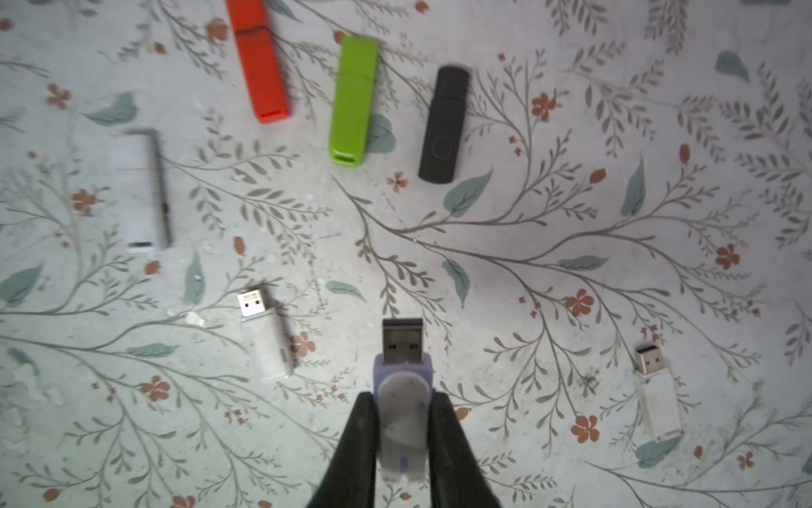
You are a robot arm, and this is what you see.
Operator: how wide would u say the black stick at (443, 125) is
Robot: ~0.019 meters
Operator: Which is nearest the camera out of the black stick at (443, 125) and the pale purple USB stick at (403, 378)?
Robot: the pale purple USB stick
Operator: what's the real distance the pale purple USB stick at (403, 378) to the black stick at (443, 125)
Robot: ~0.115 meters
